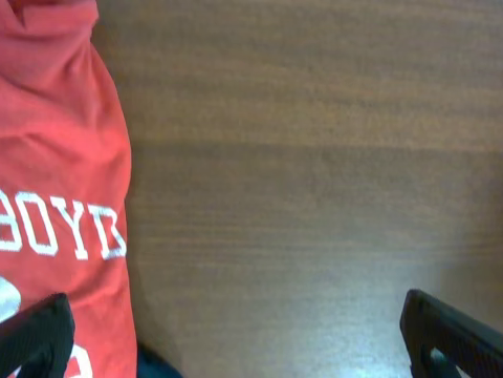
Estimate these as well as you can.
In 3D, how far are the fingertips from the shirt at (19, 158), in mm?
~194 mm

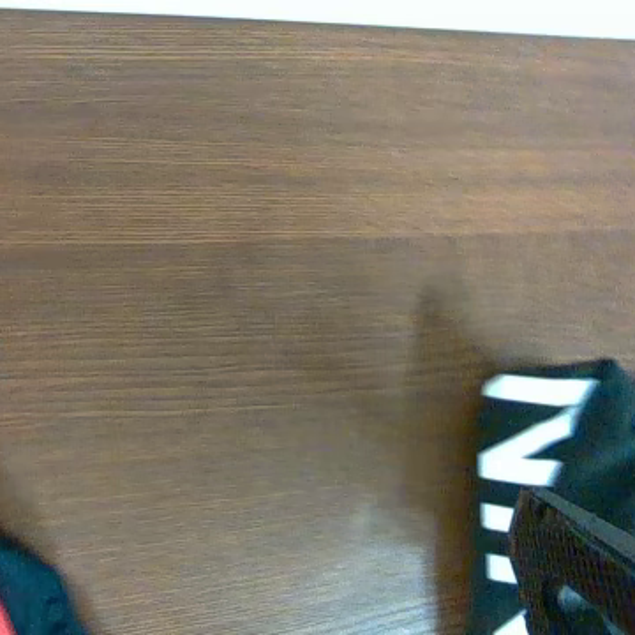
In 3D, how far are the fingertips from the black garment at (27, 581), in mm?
~264 mm

